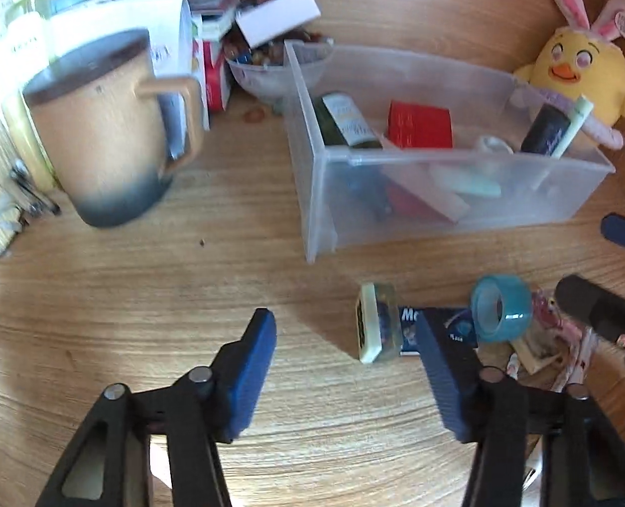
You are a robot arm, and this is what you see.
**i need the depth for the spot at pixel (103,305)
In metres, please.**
0.16 meters

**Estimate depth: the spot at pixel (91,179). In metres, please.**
0.15 meters

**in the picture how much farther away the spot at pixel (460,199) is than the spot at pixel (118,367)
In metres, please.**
0.03 meters

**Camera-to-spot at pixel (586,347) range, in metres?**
0.14 meters

